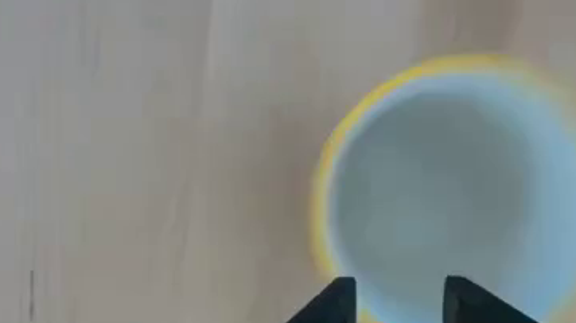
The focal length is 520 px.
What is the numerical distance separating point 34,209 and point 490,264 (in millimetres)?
214

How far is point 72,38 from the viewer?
0.24 meters

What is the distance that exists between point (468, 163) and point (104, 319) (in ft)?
0.61

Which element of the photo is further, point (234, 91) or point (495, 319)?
point (234, 91)

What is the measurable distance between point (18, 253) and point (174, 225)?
0.07 meters

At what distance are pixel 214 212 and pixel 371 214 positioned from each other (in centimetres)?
7.3

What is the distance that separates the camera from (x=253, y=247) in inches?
9.55

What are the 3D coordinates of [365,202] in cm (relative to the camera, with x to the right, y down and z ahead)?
(3.6, 1.9, 23.7)

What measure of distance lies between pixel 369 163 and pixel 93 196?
12.6 cm

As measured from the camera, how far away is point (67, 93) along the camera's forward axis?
0.796ft

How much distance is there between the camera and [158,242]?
0.24 metres

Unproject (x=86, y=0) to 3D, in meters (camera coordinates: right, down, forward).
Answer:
(-0.086, -0.069, 0.242)

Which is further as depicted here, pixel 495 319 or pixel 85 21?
pixel 85 21

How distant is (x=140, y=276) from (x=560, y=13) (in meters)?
0.23

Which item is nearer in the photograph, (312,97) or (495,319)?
(495,319)

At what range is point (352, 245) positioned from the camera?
236 mm

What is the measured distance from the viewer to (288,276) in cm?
24.3

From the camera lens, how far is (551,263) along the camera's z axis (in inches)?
9.53

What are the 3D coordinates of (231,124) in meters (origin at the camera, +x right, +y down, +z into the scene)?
(-0.025, -0.016, 0.242)

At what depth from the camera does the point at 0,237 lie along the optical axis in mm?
243

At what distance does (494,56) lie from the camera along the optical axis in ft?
0.79
